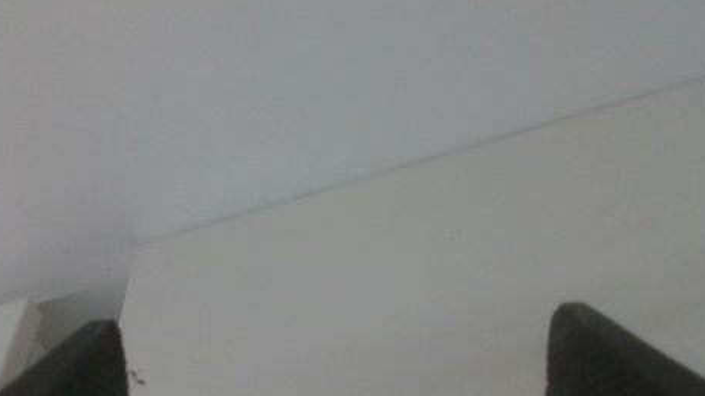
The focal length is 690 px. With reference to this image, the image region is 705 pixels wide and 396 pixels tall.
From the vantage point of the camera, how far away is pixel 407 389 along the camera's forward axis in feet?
1.504

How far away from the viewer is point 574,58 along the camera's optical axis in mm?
646

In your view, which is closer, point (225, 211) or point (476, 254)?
point (476, 254)

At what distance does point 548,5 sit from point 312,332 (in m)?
0.351

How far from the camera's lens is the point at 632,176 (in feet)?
1.896

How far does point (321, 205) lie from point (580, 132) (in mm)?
253

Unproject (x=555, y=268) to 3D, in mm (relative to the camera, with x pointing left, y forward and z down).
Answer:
(-148, 510, 51)

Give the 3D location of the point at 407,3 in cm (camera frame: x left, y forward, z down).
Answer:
(-4.8, 60.1, -16.9)

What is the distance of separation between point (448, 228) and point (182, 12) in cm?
29.1

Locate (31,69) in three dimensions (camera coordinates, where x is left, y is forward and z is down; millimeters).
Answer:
(281, 598, -112)

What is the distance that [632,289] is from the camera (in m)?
0.472

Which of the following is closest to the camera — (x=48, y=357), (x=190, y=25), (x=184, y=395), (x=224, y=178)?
(x=48, y=357)

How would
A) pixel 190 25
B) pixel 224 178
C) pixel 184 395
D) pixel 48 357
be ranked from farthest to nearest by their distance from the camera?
1. pixel 224 178
2. pixel 190 25
3. pixel 184 395
4. pixel 48 357

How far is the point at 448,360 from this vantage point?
18.44 inches

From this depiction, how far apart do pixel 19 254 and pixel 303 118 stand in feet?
1.060

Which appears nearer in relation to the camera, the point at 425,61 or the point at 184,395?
the point at 184,395

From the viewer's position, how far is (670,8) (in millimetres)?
630

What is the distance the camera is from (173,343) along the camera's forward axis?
563mm

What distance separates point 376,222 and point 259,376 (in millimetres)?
185

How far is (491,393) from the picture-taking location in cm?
43.8

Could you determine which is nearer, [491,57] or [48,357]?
[48,357]

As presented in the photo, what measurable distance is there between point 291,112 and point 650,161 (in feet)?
1.031

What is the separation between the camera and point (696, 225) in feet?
1.667
